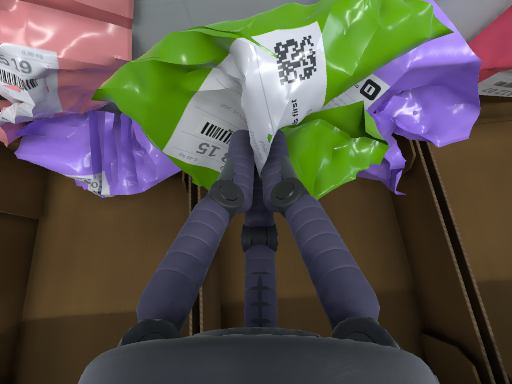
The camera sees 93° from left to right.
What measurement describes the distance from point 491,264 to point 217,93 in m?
0.456

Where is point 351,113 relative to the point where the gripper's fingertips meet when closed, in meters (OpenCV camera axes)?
(0.064, -0.035, 0.035)

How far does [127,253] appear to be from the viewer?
389 millimetres

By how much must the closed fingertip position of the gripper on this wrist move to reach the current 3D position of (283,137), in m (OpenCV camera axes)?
(0.013, -0.010, -0.005)

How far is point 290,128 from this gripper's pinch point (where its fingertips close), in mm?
44

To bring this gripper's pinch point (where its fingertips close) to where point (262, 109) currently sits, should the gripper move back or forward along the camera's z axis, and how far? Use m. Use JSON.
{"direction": "back", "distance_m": 0.035}

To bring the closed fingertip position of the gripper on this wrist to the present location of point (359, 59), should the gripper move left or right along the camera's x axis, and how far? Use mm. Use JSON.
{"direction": "right", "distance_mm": 37}

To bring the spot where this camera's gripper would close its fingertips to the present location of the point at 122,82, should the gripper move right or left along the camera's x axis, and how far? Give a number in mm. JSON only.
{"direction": "left", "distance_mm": 67}

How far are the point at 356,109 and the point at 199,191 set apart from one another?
0.213 m

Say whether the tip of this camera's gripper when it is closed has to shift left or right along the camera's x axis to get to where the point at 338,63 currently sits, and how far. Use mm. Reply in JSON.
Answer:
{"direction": "right", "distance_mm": 29}

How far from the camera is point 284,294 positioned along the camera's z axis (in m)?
0.356

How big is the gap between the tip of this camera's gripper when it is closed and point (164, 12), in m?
0.174

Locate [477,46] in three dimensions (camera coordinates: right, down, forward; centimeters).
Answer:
(23.7, -15.5, 25.7)

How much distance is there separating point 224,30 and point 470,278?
0.339m

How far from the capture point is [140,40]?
227 mm

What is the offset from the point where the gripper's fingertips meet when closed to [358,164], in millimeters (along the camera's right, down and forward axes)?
(70, -1, 39)

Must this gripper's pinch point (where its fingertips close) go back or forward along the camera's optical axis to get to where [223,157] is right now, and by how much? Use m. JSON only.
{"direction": "forward", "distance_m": 0.032}

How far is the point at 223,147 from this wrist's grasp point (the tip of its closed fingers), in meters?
0.036

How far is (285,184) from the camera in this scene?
9.1cm

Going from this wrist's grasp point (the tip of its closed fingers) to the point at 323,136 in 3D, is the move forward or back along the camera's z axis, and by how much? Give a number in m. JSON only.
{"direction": "forward", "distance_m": 0.031}
